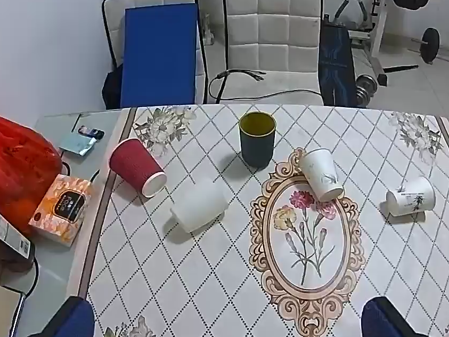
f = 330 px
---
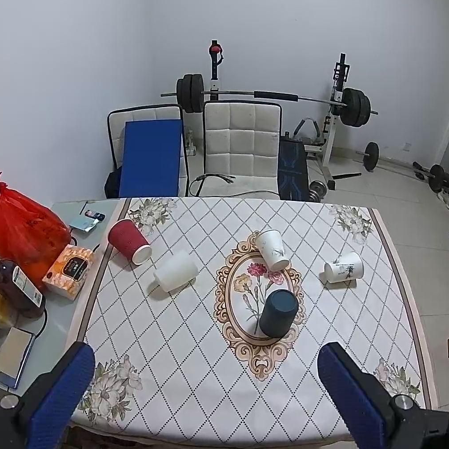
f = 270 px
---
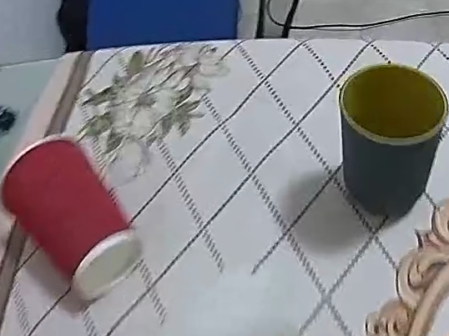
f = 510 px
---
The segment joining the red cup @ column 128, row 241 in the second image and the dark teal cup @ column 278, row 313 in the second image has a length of 42cm.
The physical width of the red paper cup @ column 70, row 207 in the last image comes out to 7cm.
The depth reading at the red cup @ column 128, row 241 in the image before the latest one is 69cm.
